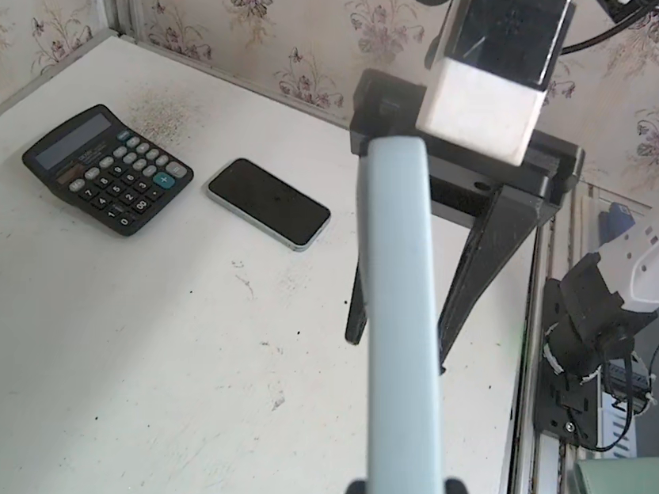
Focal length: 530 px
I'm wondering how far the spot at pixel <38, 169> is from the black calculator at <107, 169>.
Roughly 67 millimetres
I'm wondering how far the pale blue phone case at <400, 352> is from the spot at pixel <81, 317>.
Roughly 565 millimetres
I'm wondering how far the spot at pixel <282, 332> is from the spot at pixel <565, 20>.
Roughly 478 millimetres
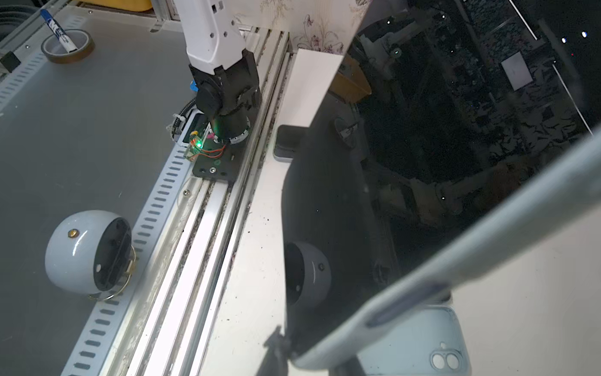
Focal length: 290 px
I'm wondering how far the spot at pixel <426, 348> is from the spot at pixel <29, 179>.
Roughly 618 millimetres
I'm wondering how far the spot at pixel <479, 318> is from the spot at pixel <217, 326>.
Roughly 341 millimetres
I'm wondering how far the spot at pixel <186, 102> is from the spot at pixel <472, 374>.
Roughly 596 millimetres
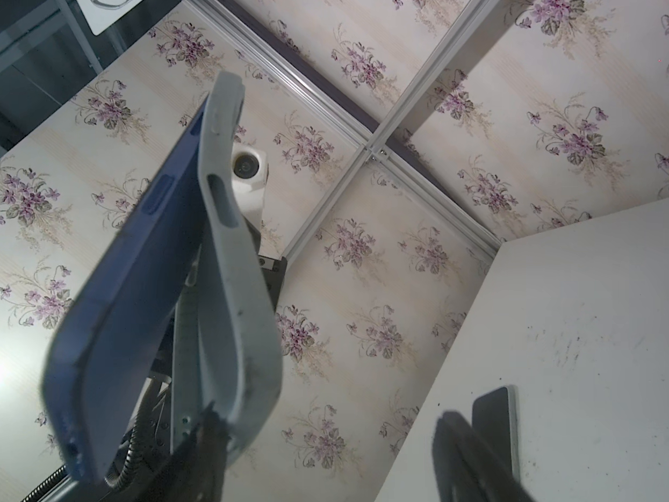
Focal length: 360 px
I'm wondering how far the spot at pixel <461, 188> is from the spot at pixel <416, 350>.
Roughly 370 millimetres
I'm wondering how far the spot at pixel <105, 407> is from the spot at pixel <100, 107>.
Roughly 842 millimetres
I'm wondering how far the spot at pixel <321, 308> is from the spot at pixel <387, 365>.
Roughly 185 millimetres
